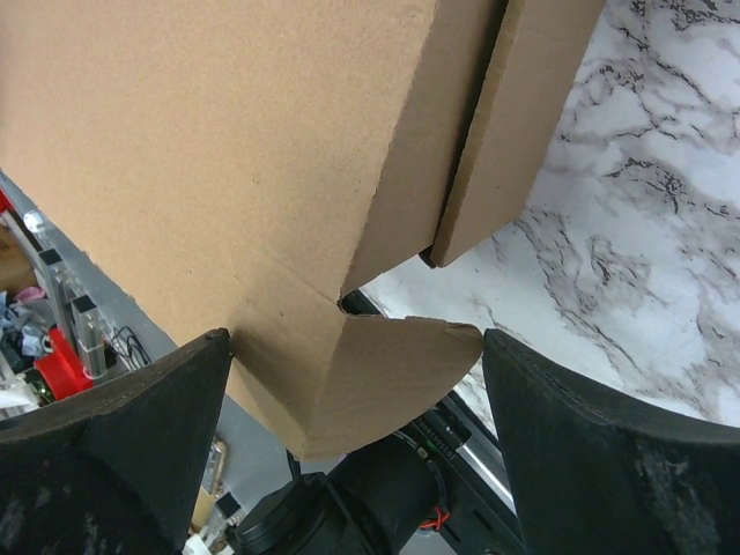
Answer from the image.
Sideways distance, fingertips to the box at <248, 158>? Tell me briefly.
Best guess: 27mm left.
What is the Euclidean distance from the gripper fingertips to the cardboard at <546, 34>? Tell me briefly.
Looks like 102mm.
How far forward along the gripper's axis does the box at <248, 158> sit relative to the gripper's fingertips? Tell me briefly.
Roughly 20mm ahead of the tips.
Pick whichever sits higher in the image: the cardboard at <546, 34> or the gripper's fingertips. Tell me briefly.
In the image, the cardboard at <546, 34> appears higher than the gripper's fingertips.
